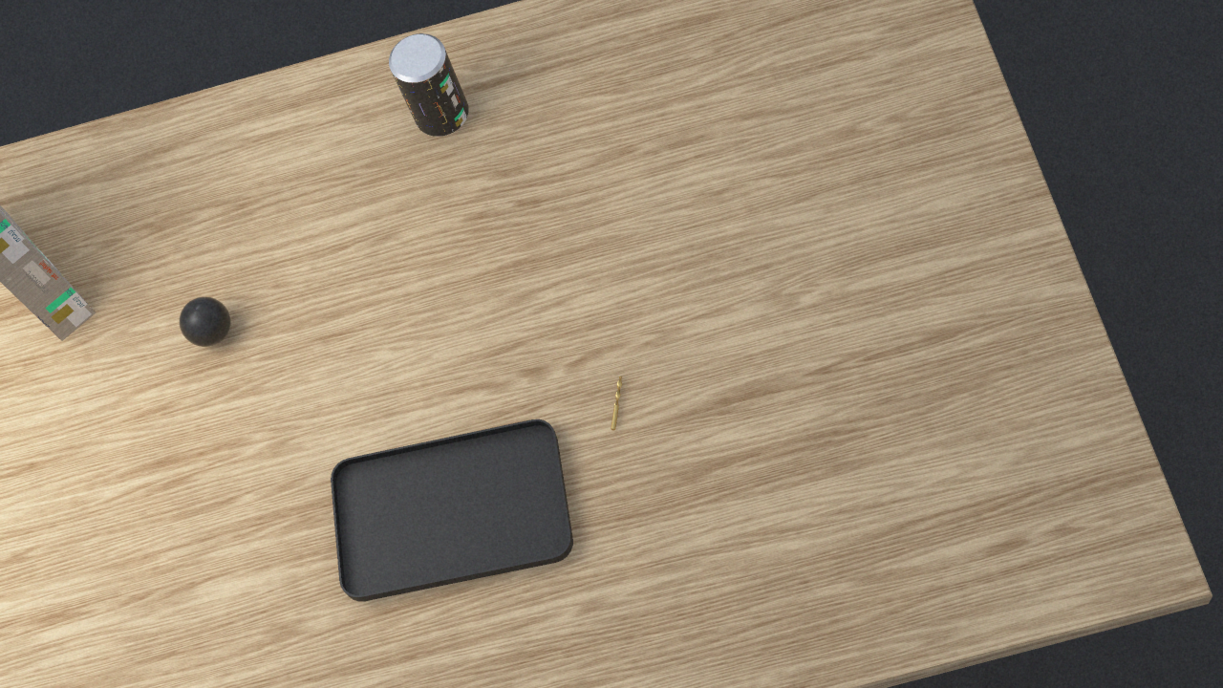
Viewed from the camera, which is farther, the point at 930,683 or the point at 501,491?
the point at 930,683

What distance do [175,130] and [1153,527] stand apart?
122.2 cm

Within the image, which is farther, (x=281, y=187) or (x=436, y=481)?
(x=281, y=187)

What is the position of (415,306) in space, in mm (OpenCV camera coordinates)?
(-221, -43, 1907)

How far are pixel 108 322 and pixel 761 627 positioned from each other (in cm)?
84.1

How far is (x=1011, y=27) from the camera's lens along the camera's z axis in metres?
2.72

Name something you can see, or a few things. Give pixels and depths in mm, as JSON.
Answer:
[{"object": "tray", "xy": [450, 510], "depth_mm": 1790}, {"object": "ball", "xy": [204, 321], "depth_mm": 1880}]

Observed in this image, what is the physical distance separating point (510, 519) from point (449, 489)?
0.08 metres

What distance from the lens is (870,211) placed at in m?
1.87

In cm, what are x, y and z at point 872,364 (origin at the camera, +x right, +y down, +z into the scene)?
(27.7, 2.2, 179.1)

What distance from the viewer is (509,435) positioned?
1.82 meters

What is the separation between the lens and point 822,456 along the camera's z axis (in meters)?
1.75

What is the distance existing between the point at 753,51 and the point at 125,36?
4.768 feet

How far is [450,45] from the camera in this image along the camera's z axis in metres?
2.06

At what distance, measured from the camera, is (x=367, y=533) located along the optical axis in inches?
70.63

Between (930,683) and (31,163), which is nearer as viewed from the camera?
(31,163)

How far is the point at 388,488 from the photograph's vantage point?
1.81m

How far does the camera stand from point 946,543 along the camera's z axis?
1.70 meters
